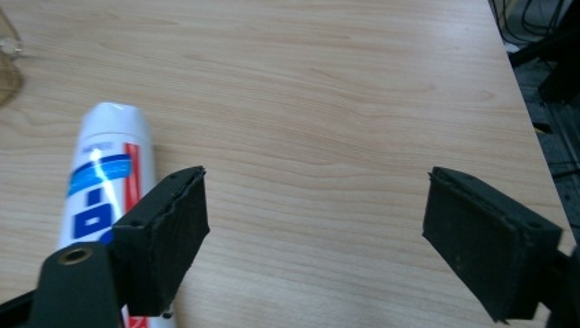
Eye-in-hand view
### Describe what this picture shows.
A black two-fingered gripper is held over a light wood-grain table, with a white, blue and red container lying near its left finger.

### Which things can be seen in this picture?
A white container with blue and red markings, black gripper fingers, a partly visible tan object, a light tabletop and some dark cables are in view.

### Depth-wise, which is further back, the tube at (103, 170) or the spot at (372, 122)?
The spot at (372, 122)

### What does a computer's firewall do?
A firewall monitors network traffic and blocks connections that are not allowed by its rules.

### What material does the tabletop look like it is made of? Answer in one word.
Wood

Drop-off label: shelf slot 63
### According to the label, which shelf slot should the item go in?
The item should go in shelf slot 63.

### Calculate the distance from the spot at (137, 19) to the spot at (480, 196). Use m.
0.358 metres

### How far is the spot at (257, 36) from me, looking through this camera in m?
0.286 metres

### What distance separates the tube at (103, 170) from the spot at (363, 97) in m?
0.178 metres

